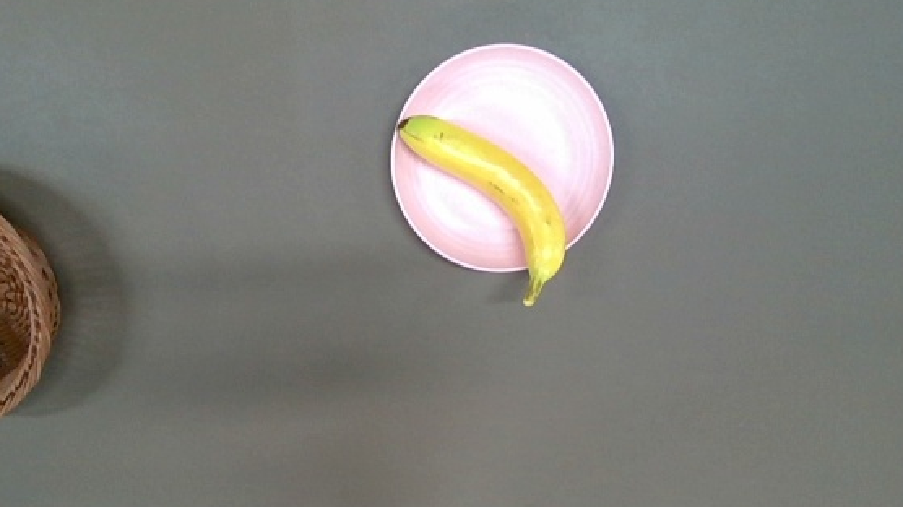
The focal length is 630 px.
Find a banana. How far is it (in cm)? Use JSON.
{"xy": [450, 147], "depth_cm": 53.9}
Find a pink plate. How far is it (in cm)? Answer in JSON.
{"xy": [515, 95], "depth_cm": 56.0}
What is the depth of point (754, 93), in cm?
56.2
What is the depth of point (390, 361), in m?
0.631
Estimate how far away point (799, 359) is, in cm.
62.6
